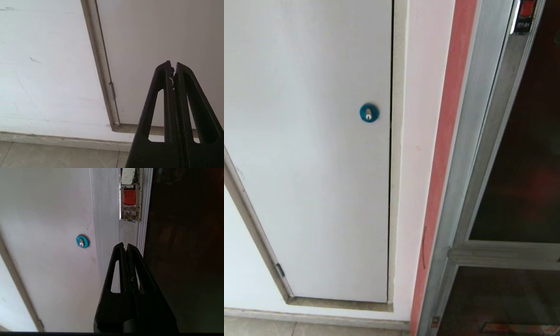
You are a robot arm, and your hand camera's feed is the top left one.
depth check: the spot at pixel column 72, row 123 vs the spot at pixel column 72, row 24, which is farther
The spot at pixel column 72, row 123.
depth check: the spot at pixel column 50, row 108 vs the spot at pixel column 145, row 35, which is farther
The spot at pixel column 50, row 108.
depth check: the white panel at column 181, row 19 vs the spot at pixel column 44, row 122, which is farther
The spot at pixel column 44, row 122.
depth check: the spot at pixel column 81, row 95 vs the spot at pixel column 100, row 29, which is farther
The spot at pixel column 81, row 95.
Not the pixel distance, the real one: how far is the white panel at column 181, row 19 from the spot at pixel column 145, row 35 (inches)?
Roughly 4.8 inches.
